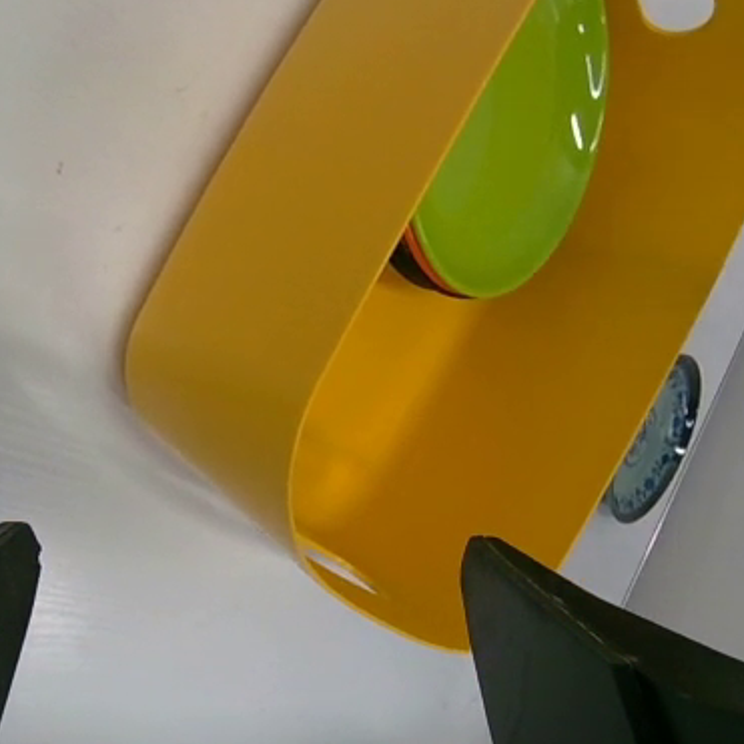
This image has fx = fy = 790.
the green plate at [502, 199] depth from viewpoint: 34.8 centimeters
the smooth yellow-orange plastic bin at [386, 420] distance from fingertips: 28.5 centimeters
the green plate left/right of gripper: Right
